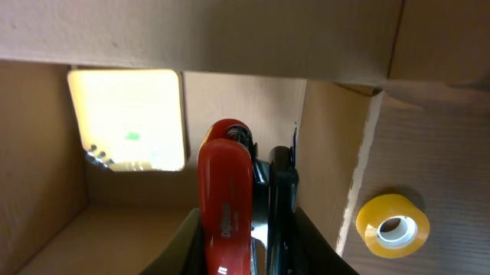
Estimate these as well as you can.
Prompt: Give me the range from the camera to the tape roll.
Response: approx. 8.7 inches

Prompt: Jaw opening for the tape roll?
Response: approx. 2.4 inches

